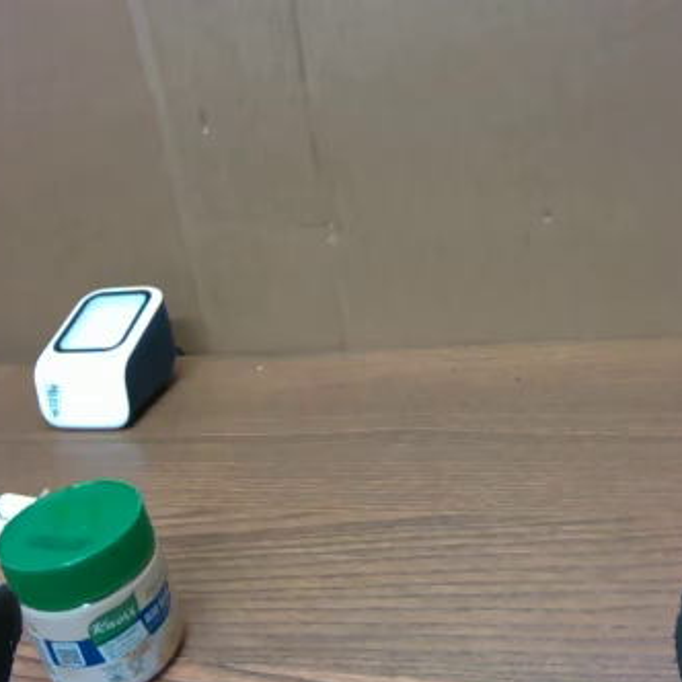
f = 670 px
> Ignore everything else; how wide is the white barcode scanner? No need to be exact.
11 cm
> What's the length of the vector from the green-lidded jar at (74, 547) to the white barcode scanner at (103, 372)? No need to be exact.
Approximately 29 cm.
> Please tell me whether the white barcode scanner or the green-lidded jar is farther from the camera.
The white barcode scanner sits farther back.
